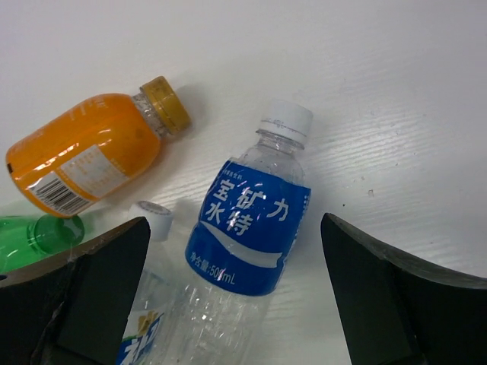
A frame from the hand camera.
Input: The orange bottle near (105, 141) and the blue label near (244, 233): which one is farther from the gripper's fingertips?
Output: the orange bottle
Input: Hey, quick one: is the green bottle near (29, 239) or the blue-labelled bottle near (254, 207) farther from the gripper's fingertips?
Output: the green bottle
